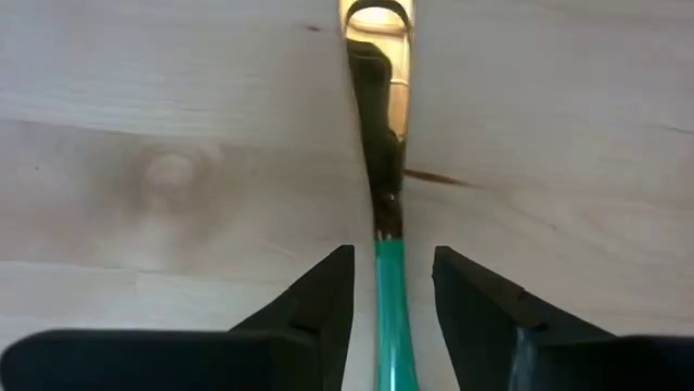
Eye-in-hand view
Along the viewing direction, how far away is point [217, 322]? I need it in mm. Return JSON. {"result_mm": 130}
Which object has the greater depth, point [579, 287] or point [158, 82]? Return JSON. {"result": "point [579, 287]"}
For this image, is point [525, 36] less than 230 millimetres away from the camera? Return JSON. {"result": true}
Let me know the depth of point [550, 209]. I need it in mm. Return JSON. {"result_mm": 116}
